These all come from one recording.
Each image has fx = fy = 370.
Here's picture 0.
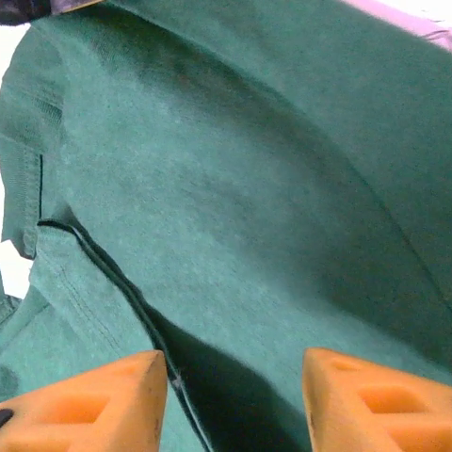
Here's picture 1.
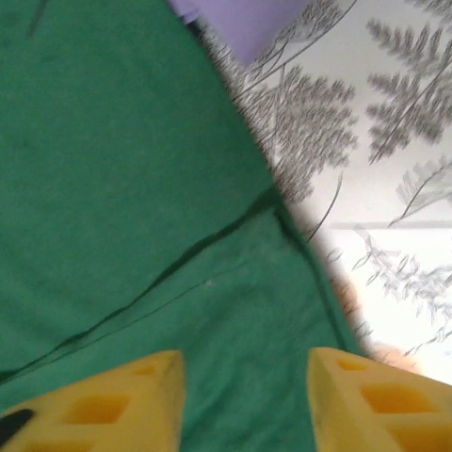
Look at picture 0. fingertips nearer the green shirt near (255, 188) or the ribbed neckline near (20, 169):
The green shirt
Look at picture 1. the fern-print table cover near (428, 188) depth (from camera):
5.6 inches
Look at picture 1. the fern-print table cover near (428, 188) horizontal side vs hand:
Right
